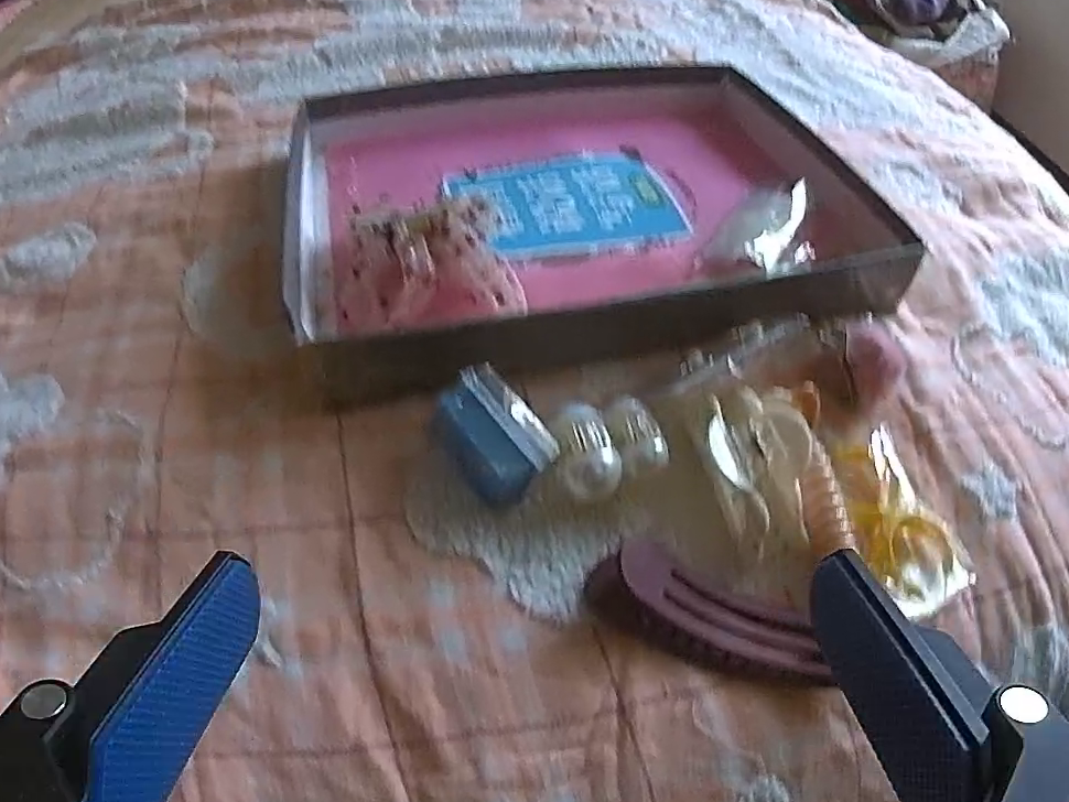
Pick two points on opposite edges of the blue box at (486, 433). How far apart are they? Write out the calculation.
Physical size ≈ 4.4 cm
Edges: (445, 392), (533, 480)
Apparent size = √((533 - 445)² + (480 - 392)²) = 124 px
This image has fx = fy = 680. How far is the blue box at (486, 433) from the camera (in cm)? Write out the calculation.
Depth = focal length · physical size / apparent size = 680 · 4.4 / 124 = 24.1 cm
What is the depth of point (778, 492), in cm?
23.2
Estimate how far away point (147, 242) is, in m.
0.34
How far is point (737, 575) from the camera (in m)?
0.24
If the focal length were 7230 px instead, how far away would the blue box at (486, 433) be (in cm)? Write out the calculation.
Depth = focal length · physical size / apparent size = 7230 · 4.4 / 124 = 256.5 cm
